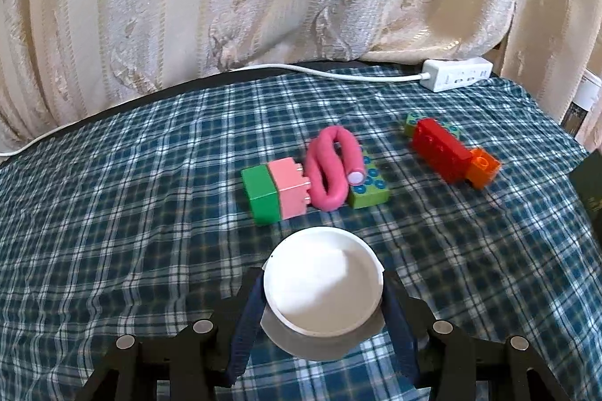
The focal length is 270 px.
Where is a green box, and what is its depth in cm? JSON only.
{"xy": [259, 187], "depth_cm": 18.2}
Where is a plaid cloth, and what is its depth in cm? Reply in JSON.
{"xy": [114, 229], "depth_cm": 18.8}
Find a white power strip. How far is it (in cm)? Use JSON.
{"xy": [447, 75], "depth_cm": 35.1}
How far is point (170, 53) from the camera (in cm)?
32.3
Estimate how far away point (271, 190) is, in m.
0.181
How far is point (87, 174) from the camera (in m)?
0.235
